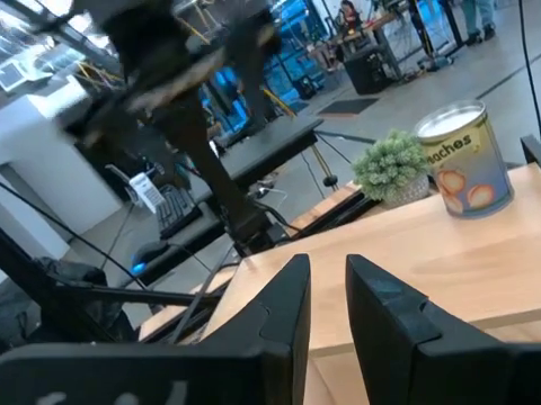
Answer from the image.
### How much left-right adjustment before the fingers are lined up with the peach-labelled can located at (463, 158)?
Right by 144 mm.

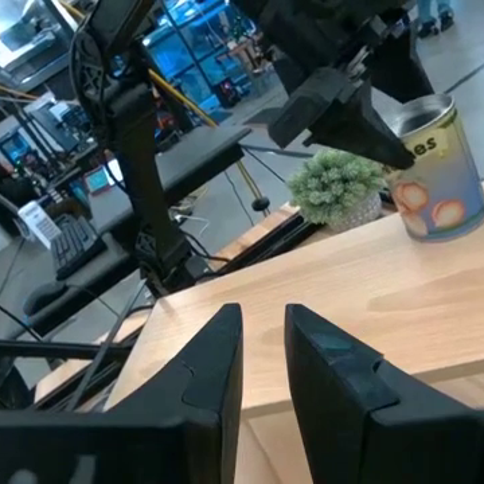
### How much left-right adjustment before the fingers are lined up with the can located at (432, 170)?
Right by 141 mm.

